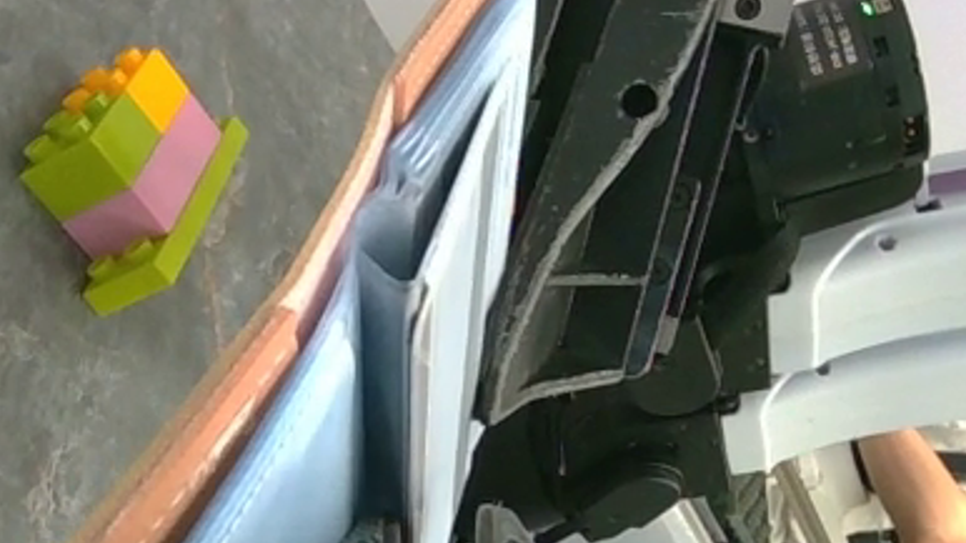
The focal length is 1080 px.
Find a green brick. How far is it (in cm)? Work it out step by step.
Pixel: (86, 158)
Edges: (25, 185), (151, 122)
Apparent size = √((151 - 25)² + (185 - 122)²) = 141 px
Real size ≈ 4.4 cm
Depth = focal length × real size / apparent size = 1080 × 4.4 / 141 = 33.7 cm
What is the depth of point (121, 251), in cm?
35.2
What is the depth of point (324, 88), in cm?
55.7
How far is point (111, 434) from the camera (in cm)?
34.2
